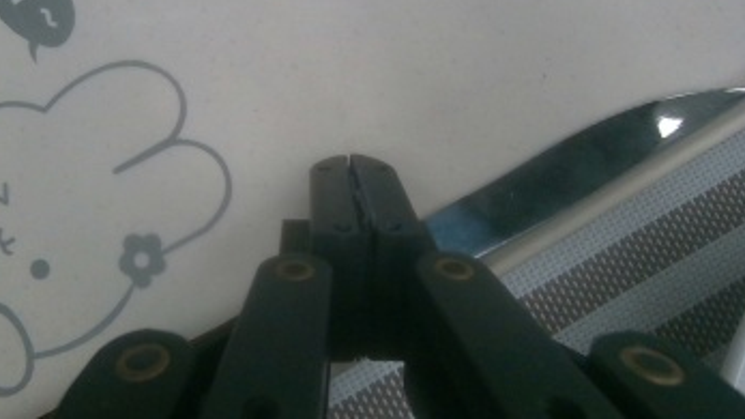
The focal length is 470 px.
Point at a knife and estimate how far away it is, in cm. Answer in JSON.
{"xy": [591, 162], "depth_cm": 11.8}
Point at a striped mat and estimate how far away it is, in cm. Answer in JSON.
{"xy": [668, 226], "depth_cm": 11.8}
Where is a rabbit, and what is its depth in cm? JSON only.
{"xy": [48, 215], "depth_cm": 11.4}
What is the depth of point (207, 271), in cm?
11.3
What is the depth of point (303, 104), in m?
0.118
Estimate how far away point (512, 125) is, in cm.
11.9
